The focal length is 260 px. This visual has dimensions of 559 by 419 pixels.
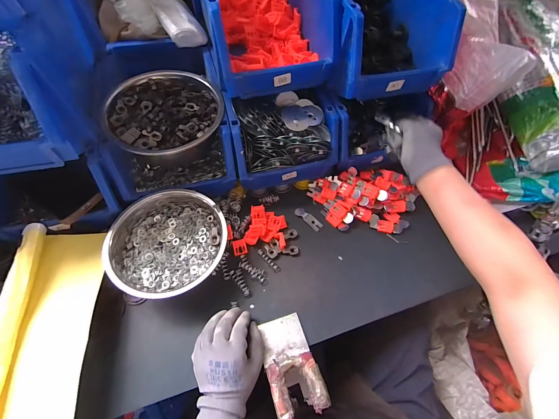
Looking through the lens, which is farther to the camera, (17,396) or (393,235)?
(393,235)

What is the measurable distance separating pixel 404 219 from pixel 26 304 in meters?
0.672

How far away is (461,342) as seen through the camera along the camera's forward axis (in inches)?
25.23

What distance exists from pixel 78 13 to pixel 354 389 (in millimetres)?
903

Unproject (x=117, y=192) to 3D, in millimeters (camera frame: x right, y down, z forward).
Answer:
(-272, -29, 430)

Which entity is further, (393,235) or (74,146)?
(393,235)

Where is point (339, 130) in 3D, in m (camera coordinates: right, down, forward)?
(0.114, -0.151, 0.490)

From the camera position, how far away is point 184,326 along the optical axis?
448 mm

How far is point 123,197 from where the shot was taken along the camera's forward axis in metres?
0.439

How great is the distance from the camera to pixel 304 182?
1.878 feet

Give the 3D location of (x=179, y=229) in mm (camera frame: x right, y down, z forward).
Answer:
(-177, 36, 454)

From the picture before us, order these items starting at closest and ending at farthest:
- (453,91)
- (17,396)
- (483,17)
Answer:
(17,396), (453,91), (483,17)

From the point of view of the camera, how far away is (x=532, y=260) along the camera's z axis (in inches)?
12.99

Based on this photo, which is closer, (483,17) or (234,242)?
(234,242)

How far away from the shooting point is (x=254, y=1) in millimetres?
557

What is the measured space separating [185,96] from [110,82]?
153 mm

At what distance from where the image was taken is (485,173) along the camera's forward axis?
57.4 centimetres

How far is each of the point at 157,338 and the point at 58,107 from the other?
1.224 feet

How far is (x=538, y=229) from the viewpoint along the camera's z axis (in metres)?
0.406

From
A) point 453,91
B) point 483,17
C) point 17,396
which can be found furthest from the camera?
point 483,17

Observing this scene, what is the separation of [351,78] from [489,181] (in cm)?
40.1

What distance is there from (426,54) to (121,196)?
63.4 cm

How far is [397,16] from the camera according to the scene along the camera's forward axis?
0.554 meters
